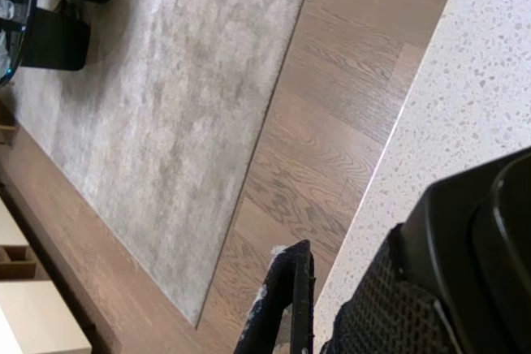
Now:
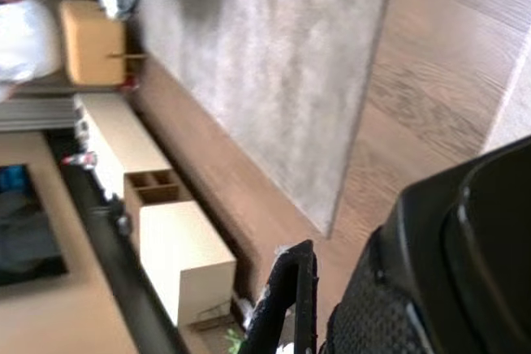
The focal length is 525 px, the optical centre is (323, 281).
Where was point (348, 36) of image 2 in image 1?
[230, 134]
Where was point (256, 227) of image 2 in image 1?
[118, 313]
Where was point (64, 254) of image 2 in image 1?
out of view
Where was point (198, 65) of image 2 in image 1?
[73, 143]
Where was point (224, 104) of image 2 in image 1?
[97, 184]
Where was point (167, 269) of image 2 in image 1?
[8, 353]
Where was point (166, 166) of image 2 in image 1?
[23, 242]
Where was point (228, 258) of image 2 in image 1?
[83, 345]
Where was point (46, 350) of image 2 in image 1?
out of view
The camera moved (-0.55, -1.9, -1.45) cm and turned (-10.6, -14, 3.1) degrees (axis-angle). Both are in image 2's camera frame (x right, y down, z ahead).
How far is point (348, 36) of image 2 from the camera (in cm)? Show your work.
In image 1: (230, 134)
Lens distortion: small
Corrected for the turn = (230, 134) rotated by (10.6, 14, -3.1) degrees = (347, 27)
Shift in y = 27 - 36 = -9 px, too small to triangulate
Estimated depth ≈ 175.9 cm
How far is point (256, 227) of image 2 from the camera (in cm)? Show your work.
In image 1: (118, 313)
Lens distortion: small
Corrected for the turn = (118, 313) rotated by (10.6, 14, -3.1) degrees = (255, 223)
Shift in y = 223 - 227 = -4 px, too small to triangulate
Estimated depth ≈ 273.2 cm
